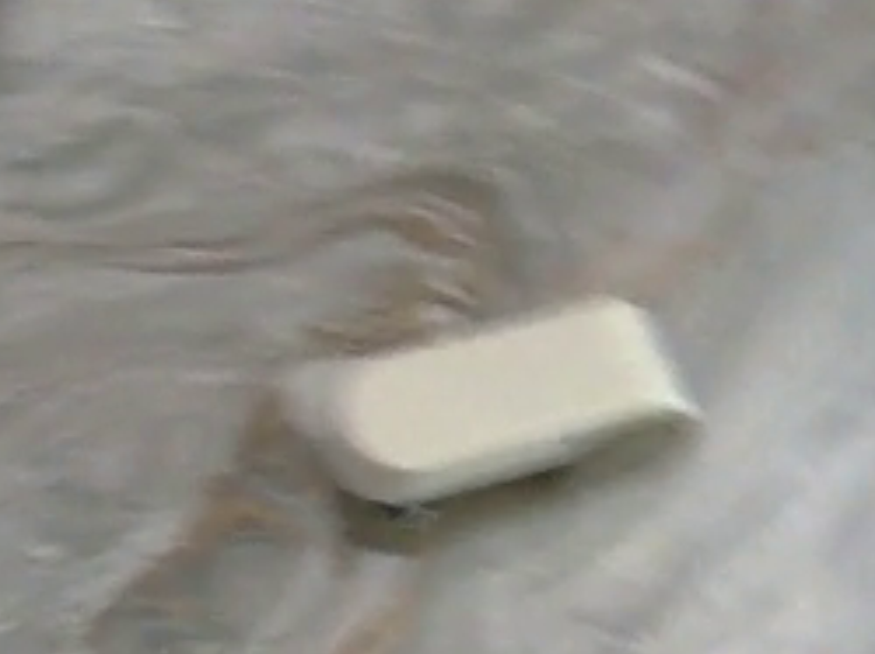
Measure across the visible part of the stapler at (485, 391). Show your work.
Physical span ≈ 2.7 cm
Opposite edges: (472, 332), (506, 482)
Span in pixels = √((506 - 472)² + (482 - 332)²) = 154 px
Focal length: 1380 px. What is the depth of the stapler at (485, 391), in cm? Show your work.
Distance = focal length × physical span / span in pixels = 1380 × 2.7 / 154 = 24.2 cm
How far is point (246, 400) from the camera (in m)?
0.280
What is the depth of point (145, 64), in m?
0.320
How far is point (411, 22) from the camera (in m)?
0.315
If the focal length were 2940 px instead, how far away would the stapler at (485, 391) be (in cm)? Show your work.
Distance = focal length × physical span / span in pixels = 2940 × 2.7 / 154 = 51.5 cm
